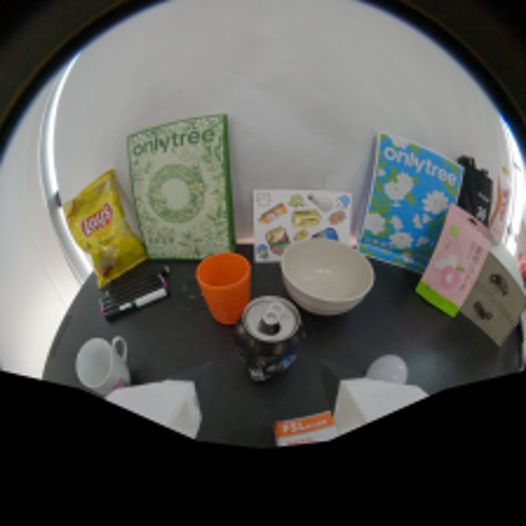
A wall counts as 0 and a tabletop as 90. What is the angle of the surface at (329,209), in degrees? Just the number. 18
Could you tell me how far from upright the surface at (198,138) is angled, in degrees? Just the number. 7
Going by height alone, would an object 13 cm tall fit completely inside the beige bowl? No
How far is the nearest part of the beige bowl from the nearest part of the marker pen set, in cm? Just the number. 21
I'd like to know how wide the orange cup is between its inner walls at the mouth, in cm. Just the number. 7
